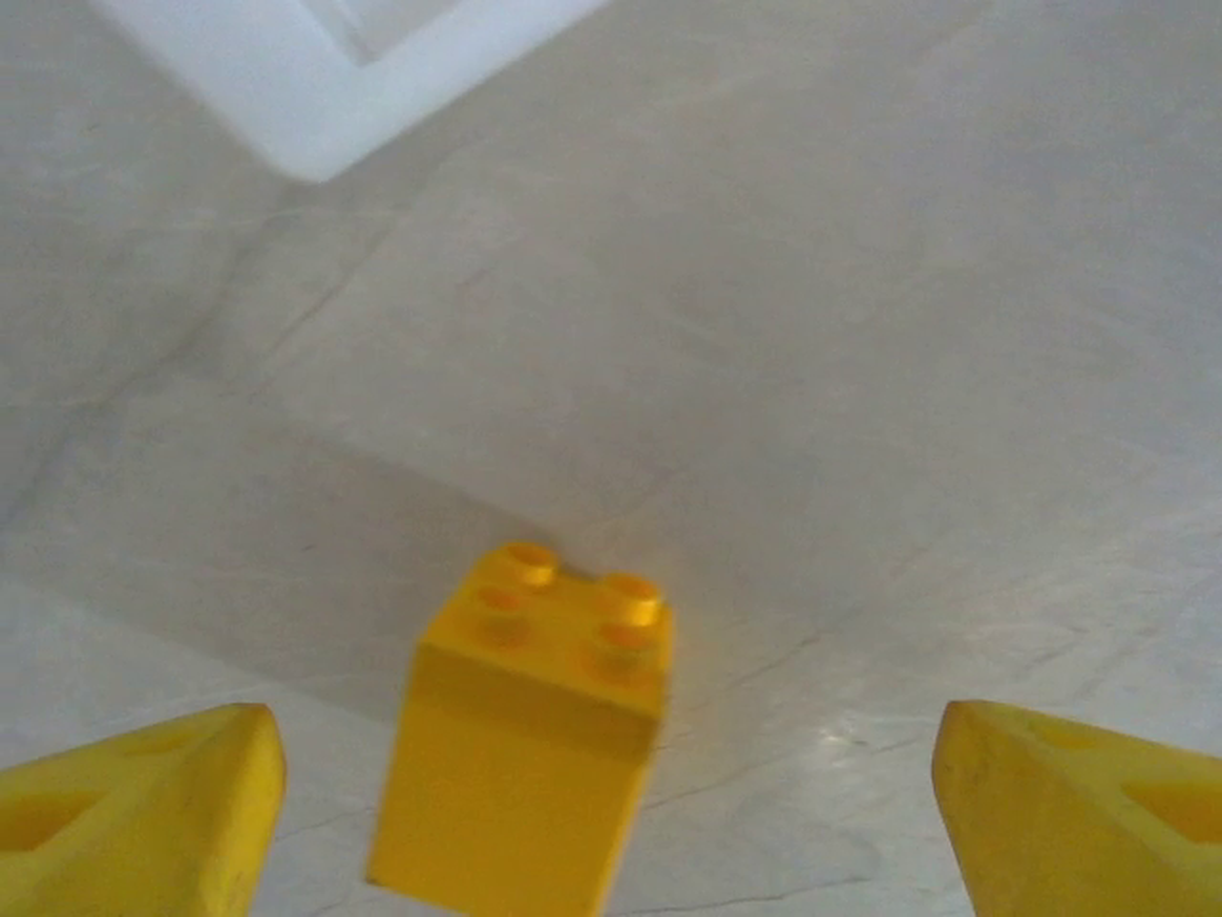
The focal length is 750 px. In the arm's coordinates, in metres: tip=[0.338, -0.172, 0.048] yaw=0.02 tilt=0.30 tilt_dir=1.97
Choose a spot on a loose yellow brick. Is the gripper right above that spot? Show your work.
Loose yellow brick: pixel (526, 747)
Where the gripper would land: (606, 744)
Gap right in the picture ≈ -0.010 m
Gap up in the picture ≈ -0.001 m
Picture right, in the arm's axes = (cos(yaw), sin(yaw)) = (cos(0.02), sin(0.02)) = (1.000, 0.020)
Picture up, in the arm's axes = (-sin(yaw), cos(yaw)) = (-0.020, 1.000)
Move = gap right × picture right + gap up × picture up = -0.010 × (1.000, 0.020) + (-0.001) × (-0.020, 1.000) = (-0.010, -0.001) m
Goal = tip + move = (0.338, -0.172) + (-0.010, -0.001) = (0.328, -0.173) m
Length of the move = √((-0.010)² + (-0.001)²) = 0.010 m
Lined up (within 0.02 m)? 0.010 < 0.02, so yes
